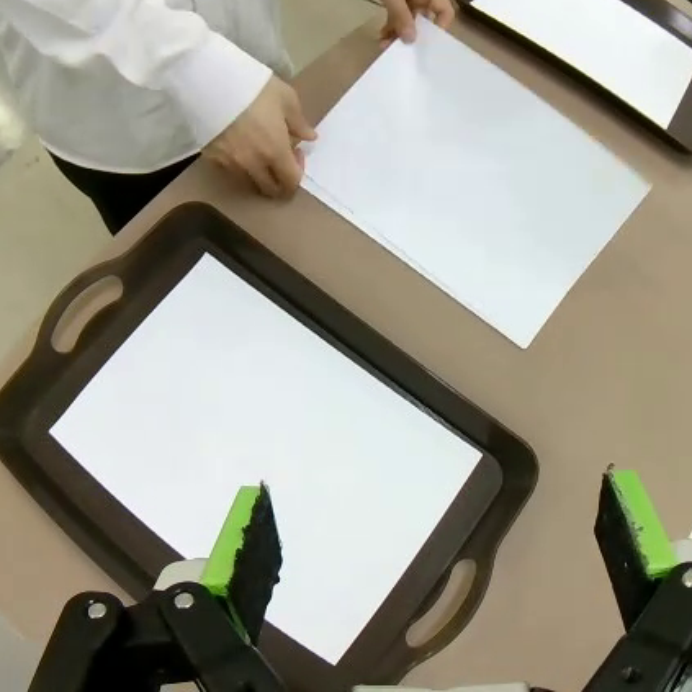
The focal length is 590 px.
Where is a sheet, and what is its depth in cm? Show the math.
Pixel: (440, 156)
Endpoints: (350, 89), (586, 265)
Size in the image = sqrt((586 - 350)**2 + (265 - 89)**2) = 294 px
True size ~ 31.2 cm
Distance = focal length * true size / size in the image = 590 * 31.2 / 294 = 62.6 cm
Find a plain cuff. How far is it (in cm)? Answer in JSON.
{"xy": [215, 82], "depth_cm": 43.6}
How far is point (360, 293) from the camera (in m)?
0.525
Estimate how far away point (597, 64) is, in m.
0.692
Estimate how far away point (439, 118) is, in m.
0.616
